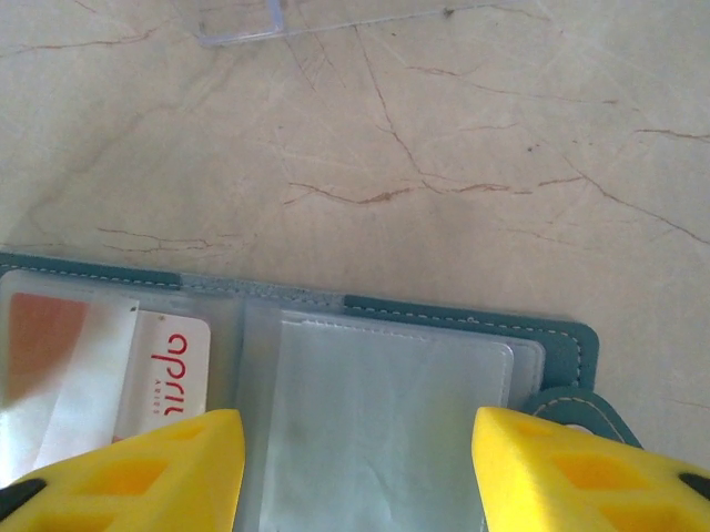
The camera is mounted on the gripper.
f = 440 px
> Which is nearer to us in this shot, point (518,446) or the sleeve at (388,410)?
Point (518,446) is closest.
> does the camera sit more than 16 centimetres from point (270,137)
no
> Pick the farther one: point (609,443) or point (452,421).
It would be point (452,421).
